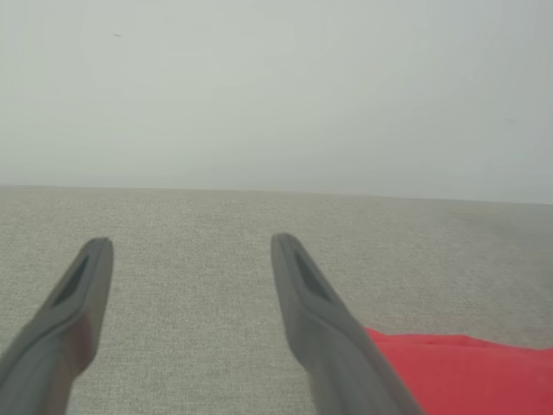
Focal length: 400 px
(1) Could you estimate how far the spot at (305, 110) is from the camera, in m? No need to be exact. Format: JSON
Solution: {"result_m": 0.67}
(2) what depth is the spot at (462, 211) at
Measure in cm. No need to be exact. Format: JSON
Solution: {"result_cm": 54}
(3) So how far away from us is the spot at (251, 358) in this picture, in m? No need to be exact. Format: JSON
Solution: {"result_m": 0.27}
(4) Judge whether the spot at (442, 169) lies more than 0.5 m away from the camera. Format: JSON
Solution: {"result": true}
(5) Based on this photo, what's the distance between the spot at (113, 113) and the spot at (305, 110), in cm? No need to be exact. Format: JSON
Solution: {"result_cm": 31}
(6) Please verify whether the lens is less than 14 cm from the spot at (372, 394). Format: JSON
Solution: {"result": true}
